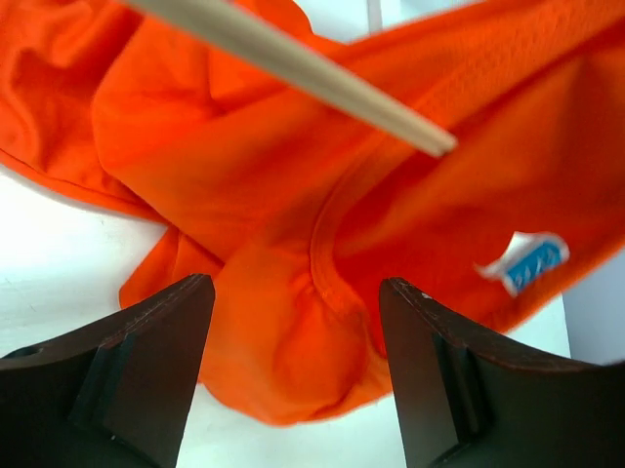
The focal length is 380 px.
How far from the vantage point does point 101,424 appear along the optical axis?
72 millimetres

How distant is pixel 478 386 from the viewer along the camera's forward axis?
65 mm

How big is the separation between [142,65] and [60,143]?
0.225ft

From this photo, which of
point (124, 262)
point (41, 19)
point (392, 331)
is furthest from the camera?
point (124, 262)

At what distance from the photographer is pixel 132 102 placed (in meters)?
0.235

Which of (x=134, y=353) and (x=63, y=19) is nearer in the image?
(x=134, y=353)

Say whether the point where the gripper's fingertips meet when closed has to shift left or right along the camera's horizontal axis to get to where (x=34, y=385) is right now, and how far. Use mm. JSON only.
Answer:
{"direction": "left", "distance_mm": 34}

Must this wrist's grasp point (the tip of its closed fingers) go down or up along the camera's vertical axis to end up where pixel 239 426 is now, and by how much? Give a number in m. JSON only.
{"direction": "down", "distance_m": 0.125}

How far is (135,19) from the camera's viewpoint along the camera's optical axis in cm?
23.1

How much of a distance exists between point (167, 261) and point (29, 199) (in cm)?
9.0

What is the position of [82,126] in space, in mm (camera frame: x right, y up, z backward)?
(-140, 71, -235)

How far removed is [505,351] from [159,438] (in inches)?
3.44

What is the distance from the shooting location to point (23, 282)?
22.8 cm

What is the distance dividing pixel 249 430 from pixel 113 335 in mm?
242

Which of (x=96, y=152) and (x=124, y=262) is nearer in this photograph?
(x=96, y=152)

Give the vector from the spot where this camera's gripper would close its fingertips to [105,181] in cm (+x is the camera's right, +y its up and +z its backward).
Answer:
(-12.3, 5.4, -9.1)

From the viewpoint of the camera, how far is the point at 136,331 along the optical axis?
0.087 metres

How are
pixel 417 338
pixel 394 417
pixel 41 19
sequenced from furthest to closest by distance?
1. pixel 394 417
2. pixel 41 19
3. pixel 417 338

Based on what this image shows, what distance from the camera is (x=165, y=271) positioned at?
0.258m

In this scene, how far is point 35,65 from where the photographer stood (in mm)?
212

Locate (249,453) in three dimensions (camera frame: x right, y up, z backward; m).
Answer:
(-0.045, -0.164, -0.290)

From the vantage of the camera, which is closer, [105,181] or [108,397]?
[108,397]

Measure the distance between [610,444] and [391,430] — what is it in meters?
0.364

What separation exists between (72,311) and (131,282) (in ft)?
0.127

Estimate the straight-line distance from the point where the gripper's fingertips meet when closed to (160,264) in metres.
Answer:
0.144

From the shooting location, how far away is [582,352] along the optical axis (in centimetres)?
58.2

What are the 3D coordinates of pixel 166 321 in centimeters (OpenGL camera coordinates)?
(-3.9, -2.2, -10.3)
